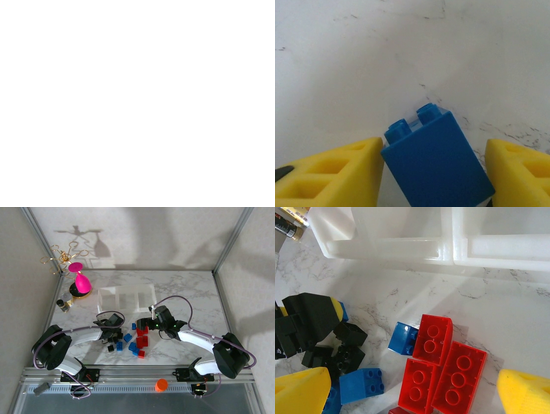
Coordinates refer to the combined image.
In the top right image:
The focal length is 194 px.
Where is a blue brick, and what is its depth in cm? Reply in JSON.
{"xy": [436, 165], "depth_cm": 7.6}
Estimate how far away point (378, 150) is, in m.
0.084
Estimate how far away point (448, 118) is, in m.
0.077
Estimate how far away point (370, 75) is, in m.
0.104
